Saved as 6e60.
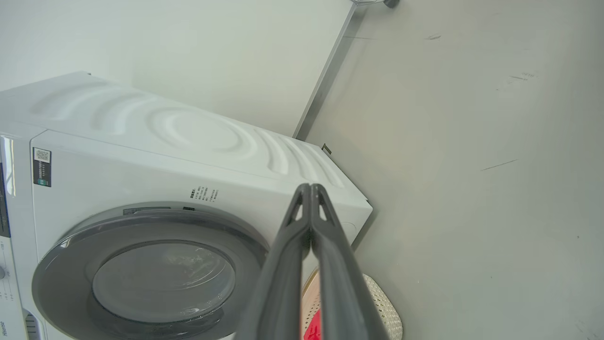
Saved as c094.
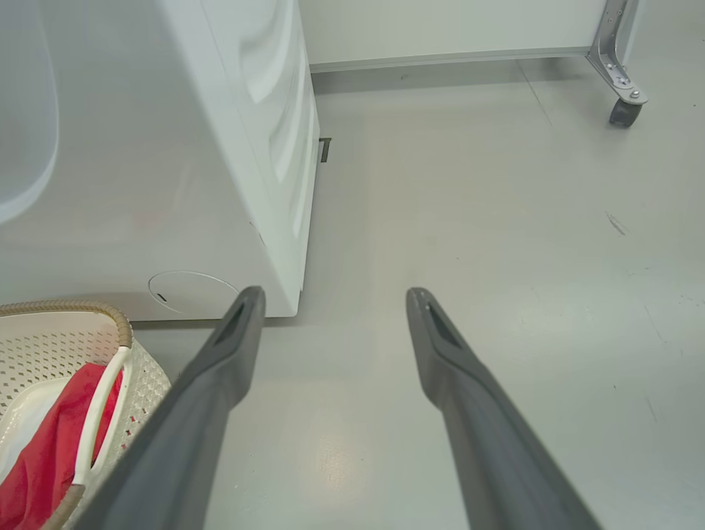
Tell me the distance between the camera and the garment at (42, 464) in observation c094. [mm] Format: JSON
{"value_mm": 311}
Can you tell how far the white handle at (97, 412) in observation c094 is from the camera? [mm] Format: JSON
{"value_mm": 260}
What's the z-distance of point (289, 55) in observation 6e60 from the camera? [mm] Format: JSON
{"value_mm": 732}
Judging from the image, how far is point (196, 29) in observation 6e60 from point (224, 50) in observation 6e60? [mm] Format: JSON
{"value_mm": 89}
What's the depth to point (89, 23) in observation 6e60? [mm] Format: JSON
{"value_mm": 557}
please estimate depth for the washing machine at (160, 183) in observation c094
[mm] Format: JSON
{"value_mm": 267}
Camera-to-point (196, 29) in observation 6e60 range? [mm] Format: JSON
{"value_mm": 635}
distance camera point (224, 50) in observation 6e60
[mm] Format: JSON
{"value_mm": 673}
